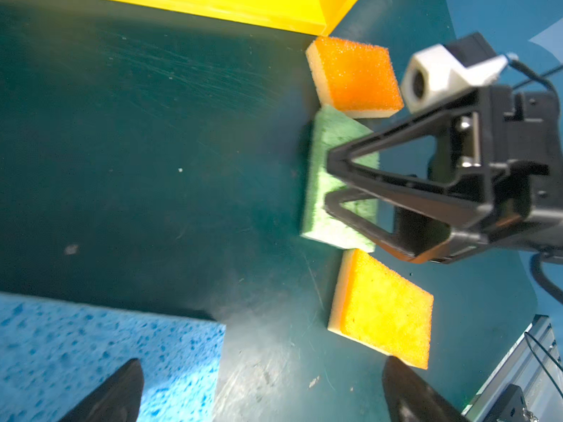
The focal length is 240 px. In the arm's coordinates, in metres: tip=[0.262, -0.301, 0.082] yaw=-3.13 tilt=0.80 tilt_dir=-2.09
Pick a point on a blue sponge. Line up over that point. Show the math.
Blue sponge: pixel (73, 357)
Spot straight below the gripper: (212, 334)
Offset right in the picture ≈ -0.069 m
Offset up in the picture ≈ -0.003 m
Picture right, in the arm's axes = (cos(yaw), sin(yaw)) = (cos(-3.13), sin(-3.13)) = (-1.000, -0.012)
Picture up, in the arm's axes = (-sin(yaw), cos(yaw)) = (0.012, -1.000)
Move = offset right * picture right + offset up * picture up = -0.069 * (-1.000, -0.012) + (-0.003) * (0.012, -1.000) = (0.069, 0.004) m
New position = tip + move = (0.262, -0.301) + (0.069, 0.004) = (0.331, -0.297) m
Length of the move = sqrt(0.069^2 + 0.004^2) = 0.069 m
Already lined up (within 0.02 m)? 0.069 >= 0.02, so no
